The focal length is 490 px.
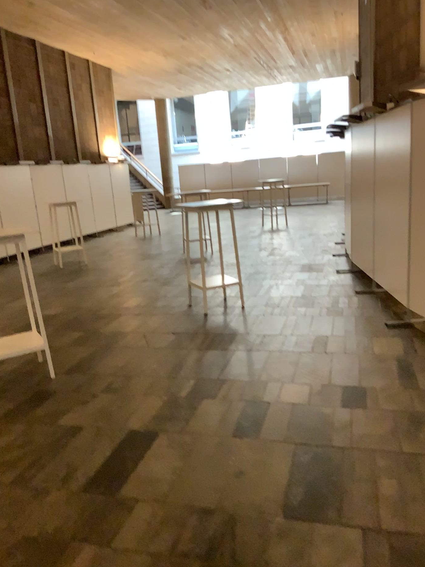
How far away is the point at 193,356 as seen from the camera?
4.21 m

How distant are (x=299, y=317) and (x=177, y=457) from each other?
257 cm

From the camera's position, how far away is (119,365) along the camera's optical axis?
412 cm

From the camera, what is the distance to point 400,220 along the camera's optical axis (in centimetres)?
455

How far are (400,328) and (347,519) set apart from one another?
2.65 m

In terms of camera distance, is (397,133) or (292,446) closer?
(292,446)

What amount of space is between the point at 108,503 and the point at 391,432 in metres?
1.60

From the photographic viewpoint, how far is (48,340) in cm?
478

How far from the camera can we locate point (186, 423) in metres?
3.08

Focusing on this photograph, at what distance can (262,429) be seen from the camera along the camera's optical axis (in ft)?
9.60

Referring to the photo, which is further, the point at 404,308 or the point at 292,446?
the point at 404,308

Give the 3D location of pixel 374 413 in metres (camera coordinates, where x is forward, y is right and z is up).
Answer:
(3.02, 1.00, -0.80)

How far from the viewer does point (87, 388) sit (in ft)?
12.2

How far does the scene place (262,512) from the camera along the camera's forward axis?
2207 mm

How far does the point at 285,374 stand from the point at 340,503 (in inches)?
58.6

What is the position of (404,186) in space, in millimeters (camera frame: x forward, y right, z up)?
(4365, 1721, 871)

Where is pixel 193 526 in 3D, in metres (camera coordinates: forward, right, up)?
(2.15, -0.08, -1.07)

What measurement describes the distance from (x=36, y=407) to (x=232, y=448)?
1.54 metres

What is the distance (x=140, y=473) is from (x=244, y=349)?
186cm

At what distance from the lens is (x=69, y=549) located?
208cm
